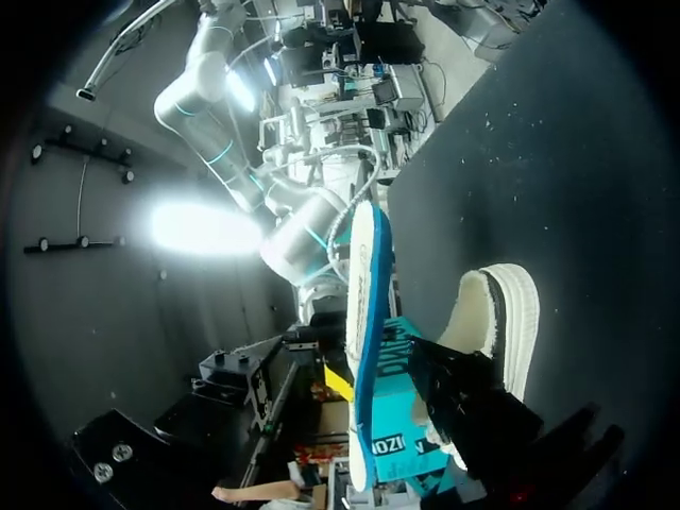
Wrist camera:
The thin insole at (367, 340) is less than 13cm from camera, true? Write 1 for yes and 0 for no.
1
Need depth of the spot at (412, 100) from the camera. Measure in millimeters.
Approximately 1420mm.
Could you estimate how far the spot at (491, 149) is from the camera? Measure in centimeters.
Depth: 16.2cm.
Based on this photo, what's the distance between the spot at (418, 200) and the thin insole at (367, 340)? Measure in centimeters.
roughly 36.7cm
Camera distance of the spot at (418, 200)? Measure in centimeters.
Close to 41.0cm.
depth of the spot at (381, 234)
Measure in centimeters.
I'd say 9.8cm.
